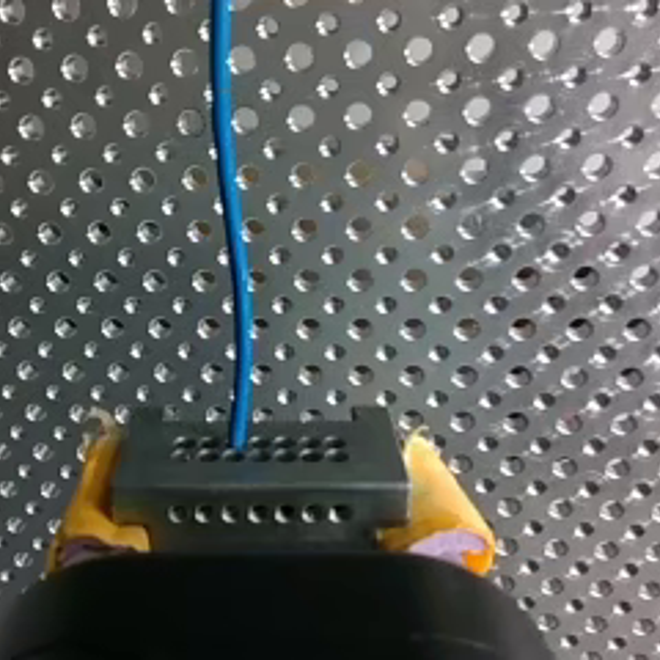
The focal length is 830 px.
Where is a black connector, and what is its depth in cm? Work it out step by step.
Position in the image: (259, 479)
Endpoints: (111, 479), (408, 479)
Apparent span = 408 - 111 = 297 px
Real span ~ 4.2 cm
Depth = focal length * real span / apparent span = 830 * 4.2 / 297 = 11.7 cm
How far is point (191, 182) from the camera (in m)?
0.309
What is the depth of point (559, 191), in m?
0.292
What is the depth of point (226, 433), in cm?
12.4
